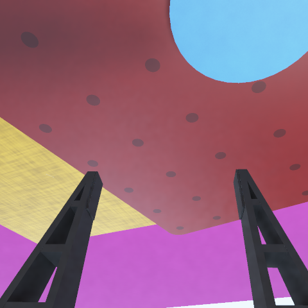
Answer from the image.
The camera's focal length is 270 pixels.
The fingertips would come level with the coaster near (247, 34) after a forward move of 96 millimeters.
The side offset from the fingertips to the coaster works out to 49 millimeters right.
